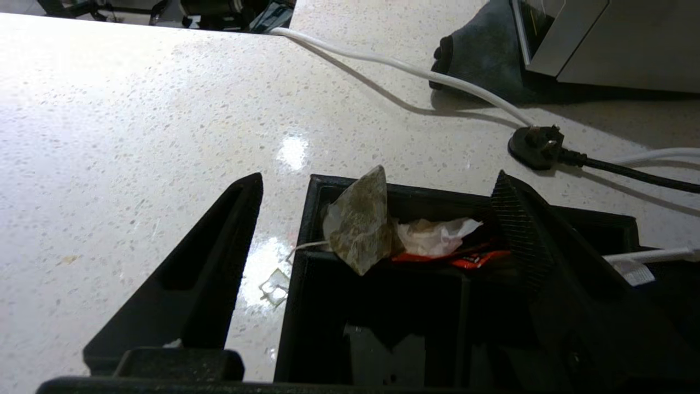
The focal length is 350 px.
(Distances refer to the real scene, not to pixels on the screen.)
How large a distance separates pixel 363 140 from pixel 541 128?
5.71 inches

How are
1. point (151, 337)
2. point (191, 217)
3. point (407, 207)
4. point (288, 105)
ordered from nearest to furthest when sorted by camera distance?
point (151, 337)
point (407, 207)
point (191, 217)
point (288, 105)

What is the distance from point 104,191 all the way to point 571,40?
38.4 cm

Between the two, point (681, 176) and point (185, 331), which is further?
point (681, 176)

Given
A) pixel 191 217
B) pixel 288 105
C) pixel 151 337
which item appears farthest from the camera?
pixel 288 105

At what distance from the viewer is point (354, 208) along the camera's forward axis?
16.4cm

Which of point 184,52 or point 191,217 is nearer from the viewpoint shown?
point 191,217

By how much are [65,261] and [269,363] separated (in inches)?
6.47

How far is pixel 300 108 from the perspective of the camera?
0.308 m

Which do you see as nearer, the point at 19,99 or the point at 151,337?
the point at 151,337

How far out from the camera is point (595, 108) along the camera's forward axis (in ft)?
1.044

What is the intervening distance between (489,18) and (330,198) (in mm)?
263

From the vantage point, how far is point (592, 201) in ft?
0.916

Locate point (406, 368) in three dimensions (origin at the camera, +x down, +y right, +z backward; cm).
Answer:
(10.1, 3.4, -20.9)

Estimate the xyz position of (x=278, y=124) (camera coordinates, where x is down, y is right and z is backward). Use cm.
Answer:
(-6.4, -6.1, -30.1)

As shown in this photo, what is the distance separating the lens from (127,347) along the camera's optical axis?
6.3cm

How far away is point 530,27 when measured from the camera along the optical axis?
30.5cm

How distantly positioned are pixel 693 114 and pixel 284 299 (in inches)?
15.47

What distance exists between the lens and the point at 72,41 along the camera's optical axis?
1.162ft

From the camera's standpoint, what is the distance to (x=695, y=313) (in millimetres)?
211

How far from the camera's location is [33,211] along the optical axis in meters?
0.266

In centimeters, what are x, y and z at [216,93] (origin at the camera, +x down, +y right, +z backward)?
(-9.7, -12.3, -32.2)

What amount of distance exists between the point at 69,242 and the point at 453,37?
0.343m
